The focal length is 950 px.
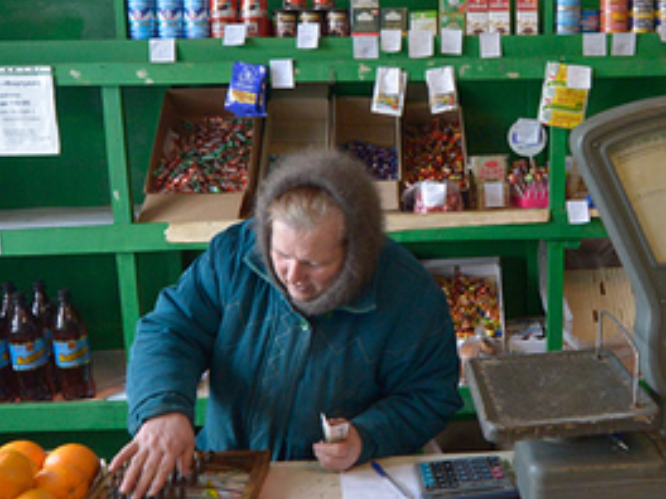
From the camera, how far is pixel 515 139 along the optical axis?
2.90 m

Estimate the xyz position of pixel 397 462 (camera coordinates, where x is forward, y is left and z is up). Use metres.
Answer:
(1.68, -0.12, -0.38)

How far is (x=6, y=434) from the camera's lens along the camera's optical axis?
11.1 ft

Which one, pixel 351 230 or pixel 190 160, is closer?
pixel 351 230

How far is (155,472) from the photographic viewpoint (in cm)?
153

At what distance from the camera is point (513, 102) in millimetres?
3164

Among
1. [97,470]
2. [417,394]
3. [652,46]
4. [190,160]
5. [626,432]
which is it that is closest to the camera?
[626,432]

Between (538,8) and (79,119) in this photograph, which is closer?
(538,8)

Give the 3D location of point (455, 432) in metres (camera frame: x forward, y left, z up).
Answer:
(2.96, -0.39, -0.57)

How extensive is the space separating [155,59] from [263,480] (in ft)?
4.81

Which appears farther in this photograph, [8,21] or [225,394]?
[8,21]

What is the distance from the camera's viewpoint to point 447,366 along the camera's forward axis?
1986 millimetres

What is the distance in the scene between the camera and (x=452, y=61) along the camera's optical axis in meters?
2.63

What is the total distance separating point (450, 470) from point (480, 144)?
1.87m

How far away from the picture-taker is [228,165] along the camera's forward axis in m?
3.02

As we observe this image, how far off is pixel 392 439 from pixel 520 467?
0.54 m

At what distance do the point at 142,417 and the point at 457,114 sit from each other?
155 centimetres

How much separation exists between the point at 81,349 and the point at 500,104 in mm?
1524

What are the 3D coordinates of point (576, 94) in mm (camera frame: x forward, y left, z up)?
(2613, -683, 435)

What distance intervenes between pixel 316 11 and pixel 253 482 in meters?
1.60

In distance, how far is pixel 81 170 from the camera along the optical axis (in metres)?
3.39

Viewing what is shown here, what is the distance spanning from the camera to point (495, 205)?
2799 mm

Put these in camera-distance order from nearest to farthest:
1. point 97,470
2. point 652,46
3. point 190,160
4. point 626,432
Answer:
point 626,432
point 97,470
point 652,46
point 190,160
